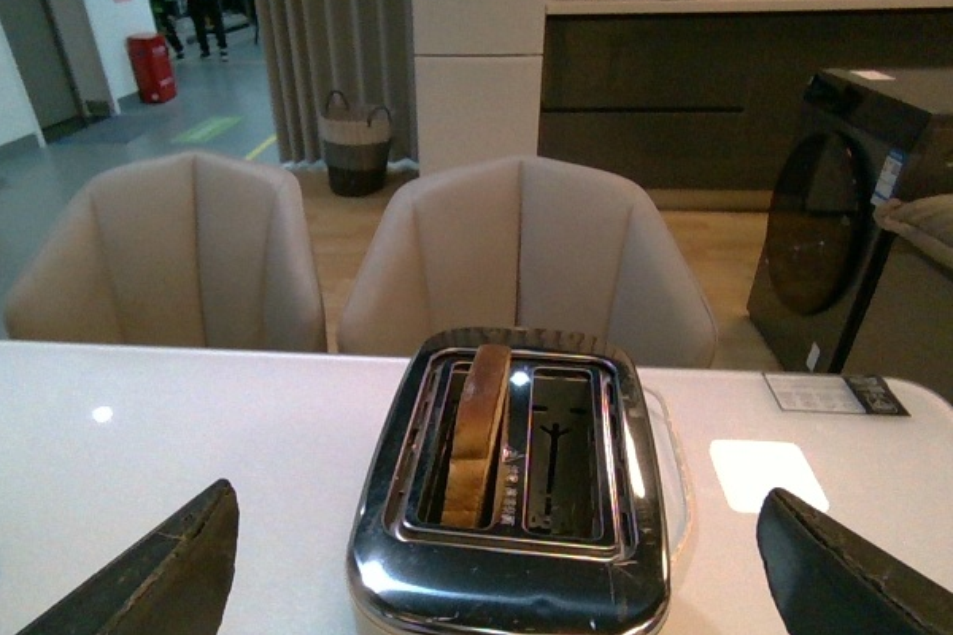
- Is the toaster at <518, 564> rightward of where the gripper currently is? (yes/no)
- Yes.
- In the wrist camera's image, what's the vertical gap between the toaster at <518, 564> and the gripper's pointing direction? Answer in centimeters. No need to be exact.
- Offset is 15 cm down.
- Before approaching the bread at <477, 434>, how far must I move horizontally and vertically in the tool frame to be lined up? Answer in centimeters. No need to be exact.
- To line the gripper up with the bread at <477, 434> in its own frame, it should move 1 cm right and 12 cm down.
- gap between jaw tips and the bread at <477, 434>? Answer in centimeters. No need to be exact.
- The fingertips are 23 cm from the bread at <477, 434>.
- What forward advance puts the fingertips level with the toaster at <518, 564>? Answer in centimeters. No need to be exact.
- 12 cm along the approach axis.
